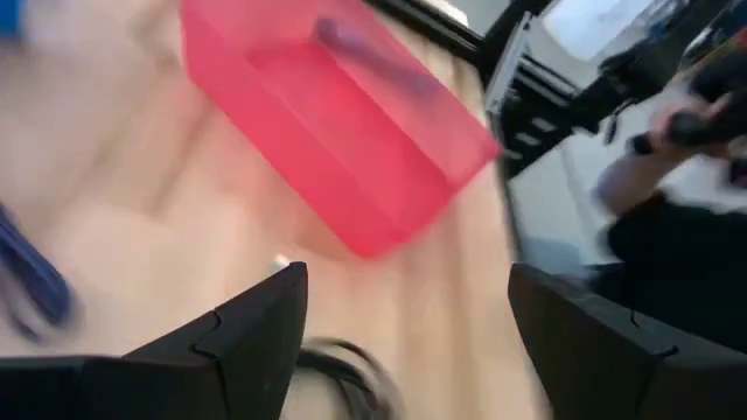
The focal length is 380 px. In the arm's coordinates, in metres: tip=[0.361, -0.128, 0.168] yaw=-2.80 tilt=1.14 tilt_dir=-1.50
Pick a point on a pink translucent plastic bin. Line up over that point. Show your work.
Pink translucent plastic bin: at (367, 134)
Going straight down, the gripper lands at: (253, 405)
Error right in the image ≈ 0.054 m
Error up in the image ≈ 0.259 m
Image right, in the arm's axes = (cos(yaw), sin(yaw)) = (cos(-2.80), sin(-2.80)) = (-0.942, -0.335)
Image up, in the arm's axes = (-sin(yaw), cos(yaw)) = (0.335, -0.942)
Move = error right × image right + error up × image up = 0.054 × (-0.942, -0.335) + 0.259 × (0.335, -0.942) = (0.036, -0.262) m
New position = tip + move = (0.361, -0.128) + (0.036, -0.262) = (0.397, -0.390) m
Length of the move = √(0.036² + (-0.262)²) = 0.264 m
Lined up to begin with (within 0.02 m)? 0.264 ≥ 0.02, so no
